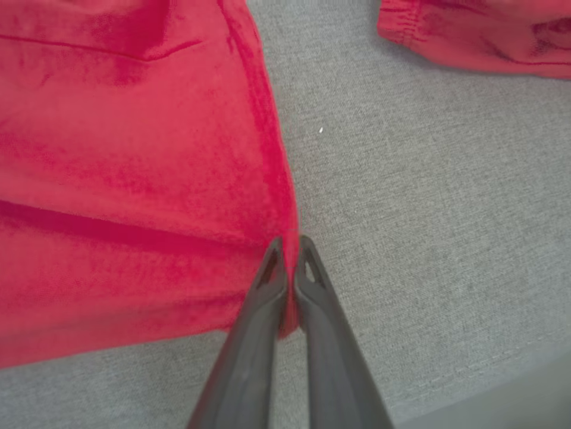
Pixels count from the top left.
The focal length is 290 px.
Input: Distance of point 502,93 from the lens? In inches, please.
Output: Somewhere near 5.6 in.
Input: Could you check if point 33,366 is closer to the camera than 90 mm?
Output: no
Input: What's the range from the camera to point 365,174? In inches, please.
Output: That's 5.1 in.
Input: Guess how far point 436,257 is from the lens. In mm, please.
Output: The depth is 123 mm.
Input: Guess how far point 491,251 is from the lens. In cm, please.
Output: Its depth is about 12.4 cm.
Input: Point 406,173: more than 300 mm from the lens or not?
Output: no
